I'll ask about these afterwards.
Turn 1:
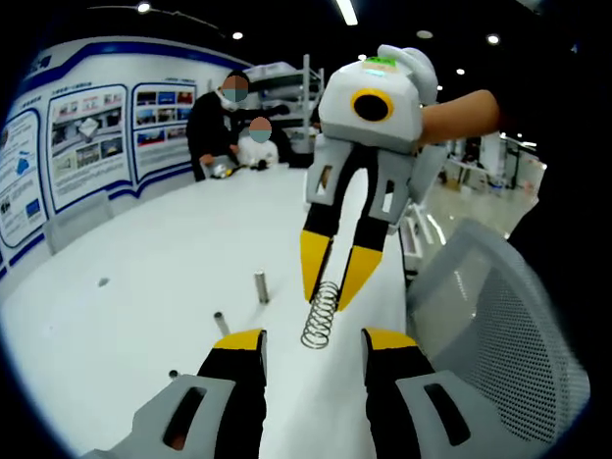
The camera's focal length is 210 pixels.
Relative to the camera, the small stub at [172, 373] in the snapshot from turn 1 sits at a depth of 5.1 inches.
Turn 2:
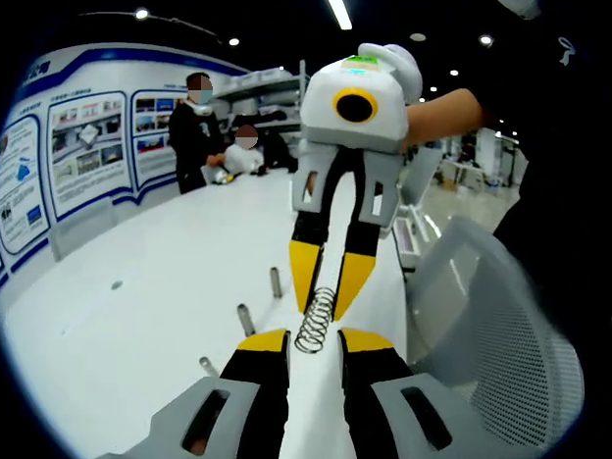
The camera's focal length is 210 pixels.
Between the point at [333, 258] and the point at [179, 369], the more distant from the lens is the point at [333, 258].
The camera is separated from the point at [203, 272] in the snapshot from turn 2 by 15.9 inches.
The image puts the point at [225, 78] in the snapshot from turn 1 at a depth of 92.5 inches.
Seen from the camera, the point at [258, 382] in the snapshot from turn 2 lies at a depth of 2.4 inches.
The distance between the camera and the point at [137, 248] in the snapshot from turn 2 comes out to 19.6 inches.
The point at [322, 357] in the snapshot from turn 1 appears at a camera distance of 8.5 inches.
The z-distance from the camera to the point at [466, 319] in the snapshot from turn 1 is 7.1 inches.
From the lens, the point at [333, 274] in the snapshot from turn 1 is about 14.6 inches away.
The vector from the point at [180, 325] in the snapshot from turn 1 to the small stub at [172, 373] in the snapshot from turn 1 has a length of 5.2 inches.
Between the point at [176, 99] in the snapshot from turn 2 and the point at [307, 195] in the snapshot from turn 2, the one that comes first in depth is the point at [307, 195] in the snapshot from turn 2.
